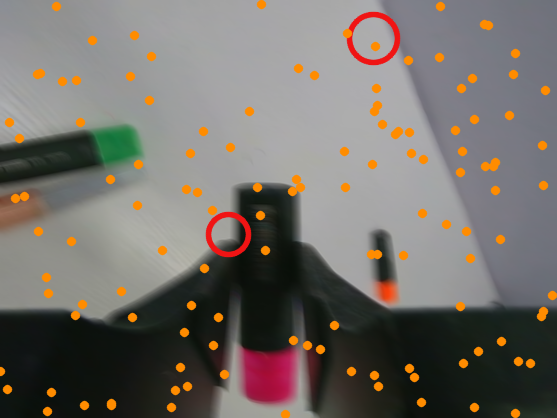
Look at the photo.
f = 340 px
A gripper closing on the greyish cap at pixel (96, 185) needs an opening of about 17 mm.
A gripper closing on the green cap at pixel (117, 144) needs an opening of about 31 mm.
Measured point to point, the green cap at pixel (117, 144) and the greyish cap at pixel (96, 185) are 36 mm apart.
